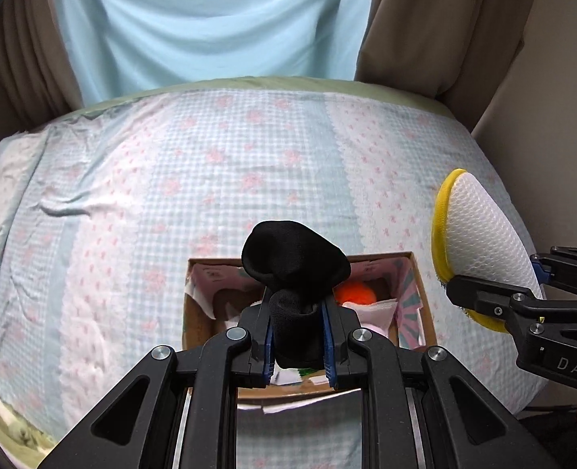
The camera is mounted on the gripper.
**Question:** Report the depth value at the spot at (160,247). In centimeters, please. Digits only.
**Answer:** 41.2

**Question:** the pale blue curtain located at (211,30) vs the black sock located at (293,260), which is further away
**Answer:** pale blue curtain

**Question:** Could you check if the open cardboard box located at (418,284) is closer to the camera than 70cm? True or false?
**Answer:** True

**Question:** Guess how far the sponge located at (485,236) is from the lens. In centimeters, please. Digits only.
**Answer:** 10.5

**Question:** which is deeper the spot at (242,182) or the spot at (168,60)
**Answer:** spot at (168,60)

**Question:** What's the distance from my viewpoint to the spot at (458,345) (centimeters)? Digits only.
**Answer:** 35.3

**Question:** Quick one: depth of the spot at (369,192) (centimeters)? Digits only.
**Answer:** 49.8

**Question:** Would the spot at (260,208) be farther from the viewpoint than the spot at (374,35)? True or false?
**Answer:** False

